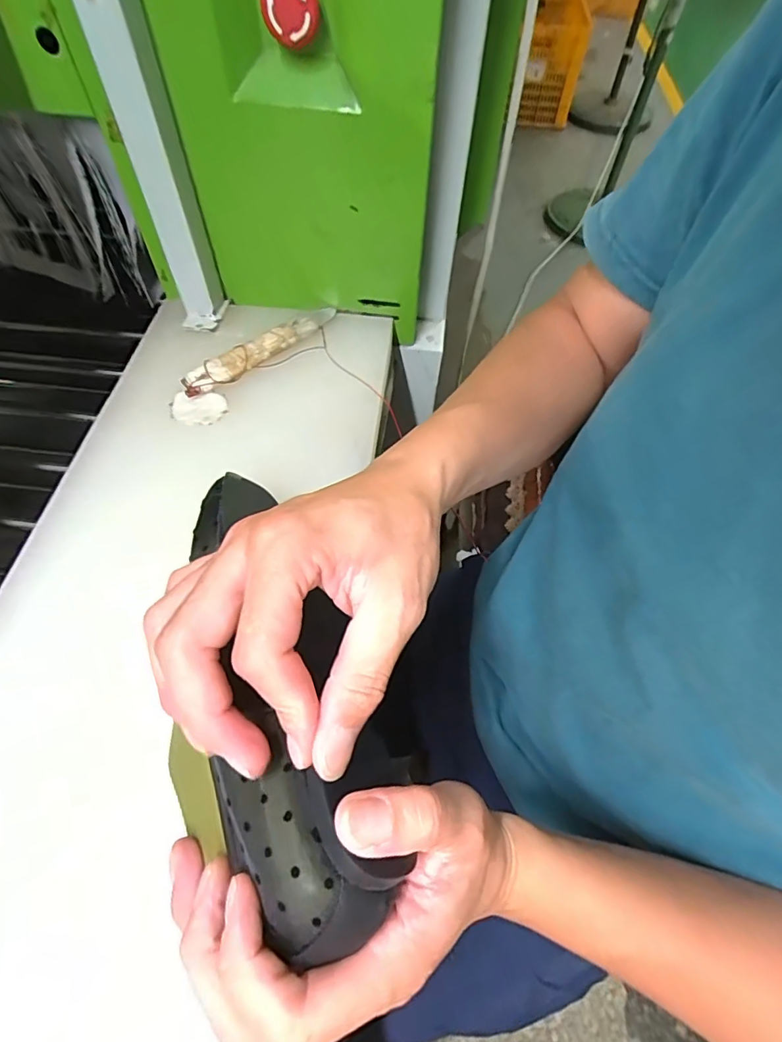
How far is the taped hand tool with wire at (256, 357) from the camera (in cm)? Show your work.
Opposite edges: (181, 385), (335, 312)
Real span ≈ 16.0 cm
Span in pixels = √((335 − 181)² + (385 − 312)²) = 170 px
Focal length ≈ 490 px
Depth = focal length × real span / span in pixels = 490 × 16.0 / 170 = 46.1 cm
